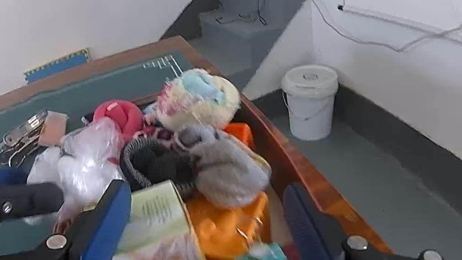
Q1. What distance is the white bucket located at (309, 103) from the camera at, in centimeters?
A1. It's about 136.4 cm away.

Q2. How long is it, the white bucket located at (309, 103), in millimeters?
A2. I'd put the white bucket located at (309, 103) at 427 mm.

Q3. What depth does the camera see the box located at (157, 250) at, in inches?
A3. About 3.8 in.

